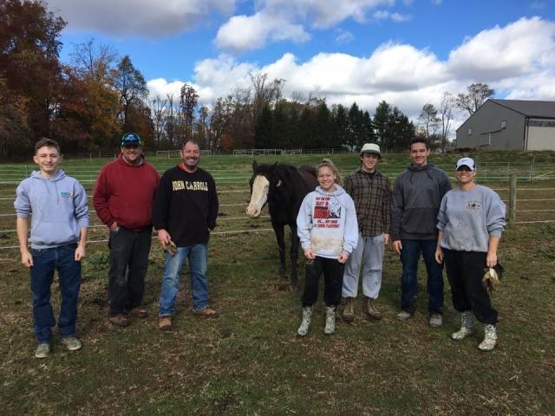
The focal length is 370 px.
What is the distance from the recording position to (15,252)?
20.4ft

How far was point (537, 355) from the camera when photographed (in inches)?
128

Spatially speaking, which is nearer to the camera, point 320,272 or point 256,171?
point 320,272

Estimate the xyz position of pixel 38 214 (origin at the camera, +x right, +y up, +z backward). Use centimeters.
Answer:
(-196, -5, -301)

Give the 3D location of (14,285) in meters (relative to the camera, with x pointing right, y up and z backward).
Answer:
(-3.43, -1.01, -4.77)

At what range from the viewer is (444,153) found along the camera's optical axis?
33062 mm

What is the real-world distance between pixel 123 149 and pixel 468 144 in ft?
180

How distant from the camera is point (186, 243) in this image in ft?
12.0

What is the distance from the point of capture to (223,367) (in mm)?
3061

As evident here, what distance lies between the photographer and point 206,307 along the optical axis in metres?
4.10

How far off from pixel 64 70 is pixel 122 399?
43.7 meters

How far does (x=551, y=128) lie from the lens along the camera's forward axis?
39844 mm

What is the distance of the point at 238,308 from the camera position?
4258 millimetres

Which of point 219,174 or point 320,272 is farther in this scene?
point 219,174

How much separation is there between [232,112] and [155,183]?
61466 millimetres

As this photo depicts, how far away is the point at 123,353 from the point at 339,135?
57966 mm

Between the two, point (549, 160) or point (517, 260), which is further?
point (549, 160)

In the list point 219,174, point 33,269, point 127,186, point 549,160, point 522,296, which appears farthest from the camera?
point 549,160

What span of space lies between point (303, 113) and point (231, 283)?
57679 millimetres

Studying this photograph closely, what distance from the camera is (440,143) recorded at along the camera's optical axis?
7119 cm

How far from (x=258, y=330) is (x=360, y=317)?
3.76 feet

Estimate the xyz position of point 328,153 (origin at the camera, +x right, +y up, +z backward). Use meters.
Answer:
(6.93, 7.41, -49.97)

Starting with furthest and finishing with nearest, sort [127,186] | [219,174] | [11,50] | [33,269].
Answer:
[11,50] → [219,174] → [127,186] → [33,269]
